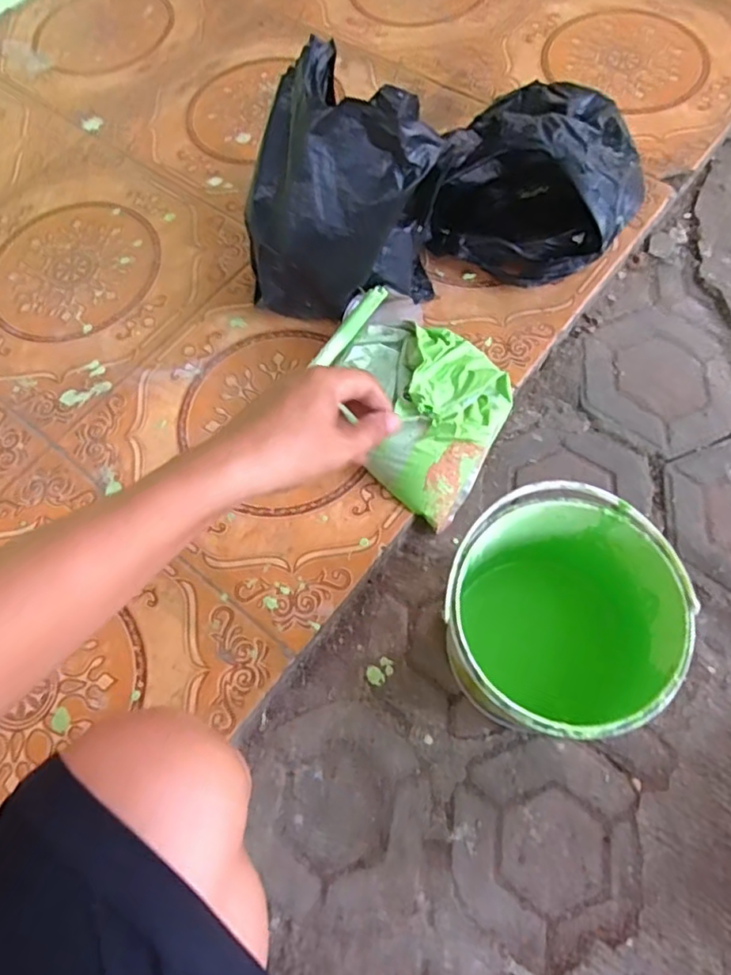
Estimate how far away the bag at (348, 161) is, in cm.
68.7
